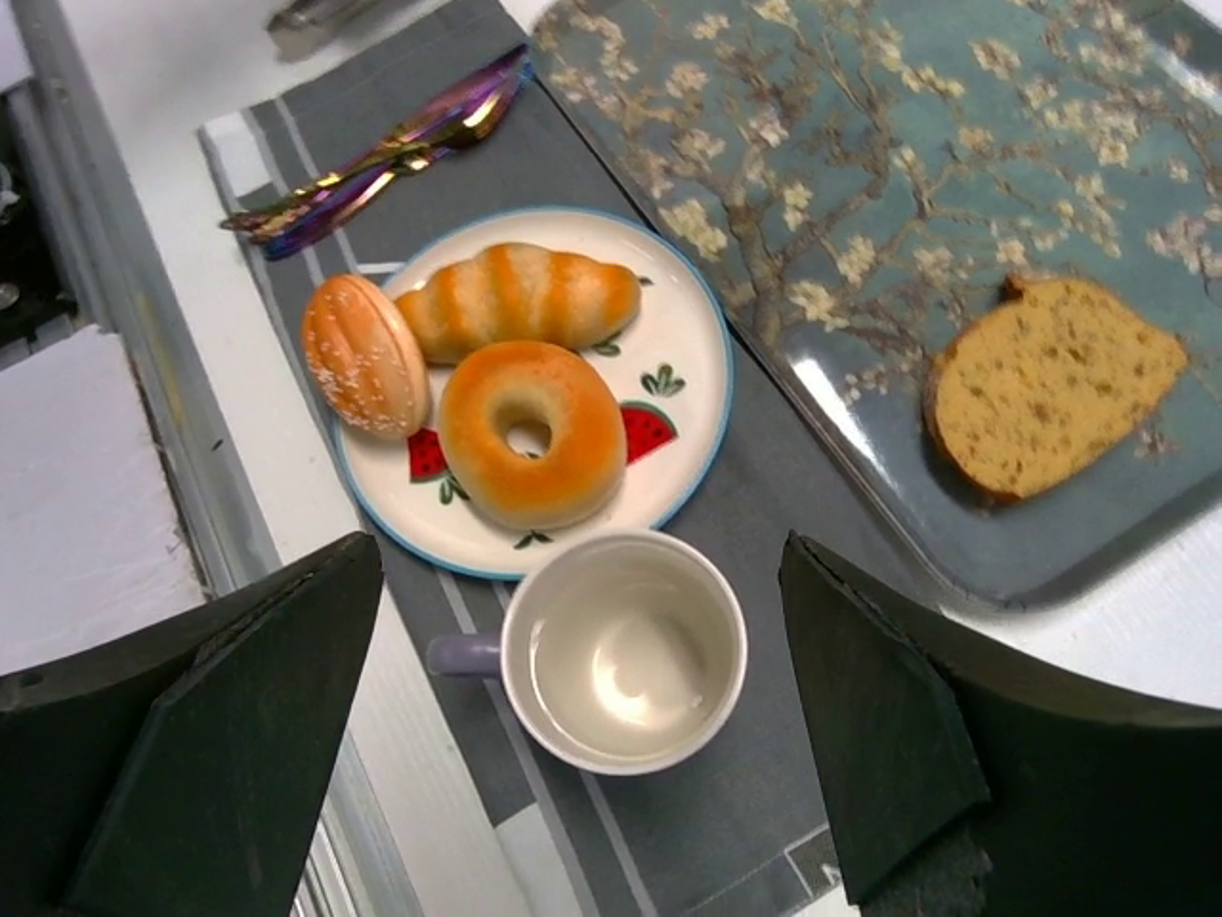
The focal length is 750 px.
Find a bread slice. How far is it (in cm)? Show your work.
Position in the image: (1062, 371)
Edge pixels: (978, 321), (1113, 445)
Apparent size = √((1113 - 978)² + (445 - 321)²) = 183 px
True size ≈ 7.9 cm
Depth = focal length · true size / apparent size = 750 · 7.9 / 183 = 32.4 cm
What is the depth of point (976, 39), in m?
0.430
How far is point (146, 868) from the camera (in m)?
0.073
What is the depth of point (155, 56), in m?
0.525
